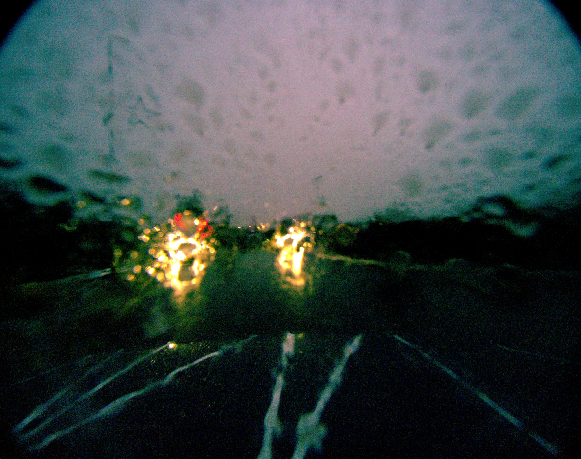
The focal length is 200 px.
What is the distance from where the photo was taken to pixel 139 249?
1074 cm

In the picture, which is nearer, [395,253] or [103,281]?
[103,281]

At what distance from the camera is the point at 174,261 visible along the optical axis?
13.0 m

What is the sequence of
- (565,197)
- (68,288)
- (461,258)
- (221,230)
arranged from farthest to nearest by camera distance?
(565,197) → (221,230) → (461,258) → (68,288)

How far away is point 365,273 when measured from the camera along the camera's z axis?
297 inches

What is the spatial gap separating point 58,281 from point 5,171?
40.3ft

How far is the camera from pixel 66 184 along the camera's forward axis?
1737 cm

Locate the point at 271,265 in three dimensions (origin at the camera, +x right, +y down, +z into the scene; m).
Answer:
(-0.93, 1.58, 9.56)

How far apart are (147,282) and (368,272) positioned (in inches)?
305

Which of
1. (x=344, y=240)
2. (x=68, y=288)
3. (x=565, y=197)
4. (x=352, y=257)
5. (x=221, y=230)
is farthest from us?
(x=565, y=197)

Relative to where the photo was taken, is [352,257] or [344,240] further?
[344,240]

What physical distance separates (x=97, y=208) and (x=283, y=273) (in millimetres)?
6660

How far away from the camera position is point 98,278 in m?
7.33

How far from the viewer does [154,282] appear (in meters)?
7.20

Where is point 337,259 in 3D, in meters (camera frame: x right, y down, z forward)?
(2.22, 1.35, 9.84)

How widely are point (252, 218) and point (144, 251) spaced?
41376 millimetres

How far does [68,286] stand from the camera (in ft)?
21.8

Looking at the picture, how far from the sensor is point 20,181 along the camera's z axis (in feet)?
43.0

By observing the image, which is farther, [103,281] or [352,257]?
[352,257]

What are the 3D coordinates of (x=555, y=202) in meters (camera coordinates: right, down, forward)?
(48.68, -5.31, 37.63)

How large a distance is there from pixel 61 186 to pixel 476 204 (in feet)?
330

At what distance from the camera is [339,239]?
12.5 m

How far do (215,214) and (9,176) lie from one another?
16.3 m
